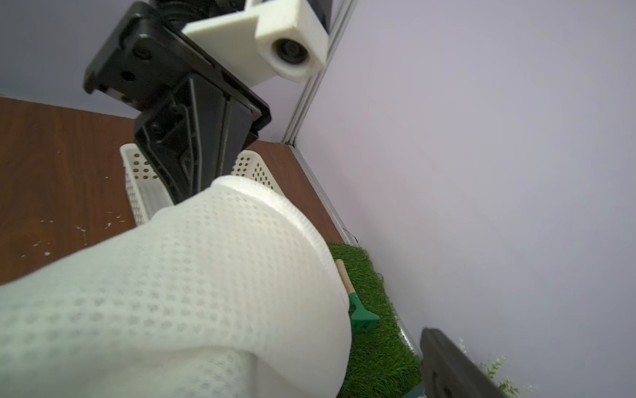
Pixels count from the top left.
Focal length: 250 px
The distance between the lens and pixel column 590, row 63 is 33 centimetres.
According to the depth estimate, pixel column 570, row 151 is 34 centimetres from the camera.
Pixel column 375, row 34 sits 63 centimetres from the camera.
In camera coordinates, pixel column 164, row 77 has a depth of 16 centimetres.
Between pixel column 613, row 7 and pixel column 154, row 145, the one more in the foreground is pixel column 154, row 145.
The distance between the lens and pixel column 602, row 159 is 31 centimetres.
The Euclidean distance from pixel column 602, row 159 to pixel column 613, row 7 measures 19 centimetres.
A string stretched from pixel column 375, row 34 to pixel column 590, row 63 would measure 44 centimetres.
